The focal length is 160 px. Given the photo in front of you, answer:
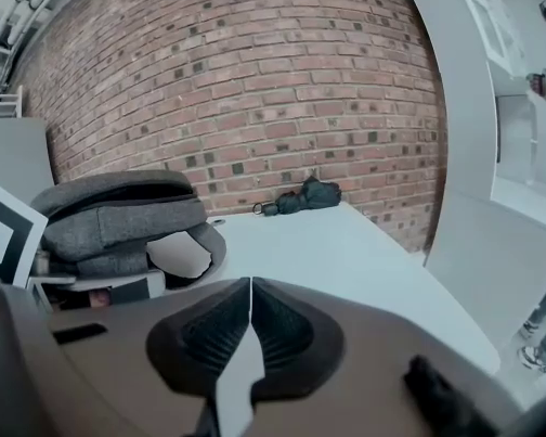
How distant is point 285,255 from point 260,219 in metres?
0.214

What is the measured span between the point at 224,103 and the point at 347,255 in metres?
0.598

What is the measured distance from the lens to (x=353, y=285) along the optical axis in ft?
0.877

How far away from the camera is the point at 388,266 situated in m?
0.288

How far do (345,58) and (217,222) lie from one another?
0.788 metres

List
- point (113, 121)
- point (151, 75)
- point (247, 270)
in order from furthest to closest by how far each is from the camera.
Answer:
point (113, 121) → point (151, 75) → point (247, 270)

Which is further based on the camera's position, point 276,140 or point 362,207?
point 362,207

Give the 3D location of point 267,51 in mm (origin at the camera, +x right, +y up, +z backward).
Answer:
(-2, 583, -405)

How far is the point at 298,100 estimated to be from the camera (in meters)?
0.488

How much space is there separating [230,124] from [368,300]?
24.34 inches

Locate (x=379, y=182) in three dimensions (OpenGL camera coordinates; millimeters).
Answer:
(455, 140, -629)

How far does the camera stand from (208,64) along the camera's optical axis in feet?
1.332

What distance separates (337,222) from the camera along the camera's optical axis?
1.545 ft

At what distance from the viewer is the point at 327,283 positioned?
0.929 feet

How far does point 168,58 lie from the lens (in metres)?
0.369

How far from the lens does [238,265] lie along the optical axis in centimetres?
35.3

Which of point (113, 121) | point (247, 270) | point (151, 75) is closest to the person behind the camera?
point (247, 270)

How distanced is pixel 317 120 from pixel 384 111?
292mm

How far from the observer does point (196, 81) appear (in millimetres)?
429

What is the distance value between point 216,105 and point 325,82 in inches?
16.04

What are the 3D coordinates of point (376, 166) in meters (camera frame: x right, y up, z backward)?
(0.429, 0.201, -0.600)

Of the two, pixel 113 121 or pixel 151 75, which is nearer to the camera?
pixel 151 75

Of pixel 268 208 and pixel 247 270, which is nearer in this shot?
pixel 247 270
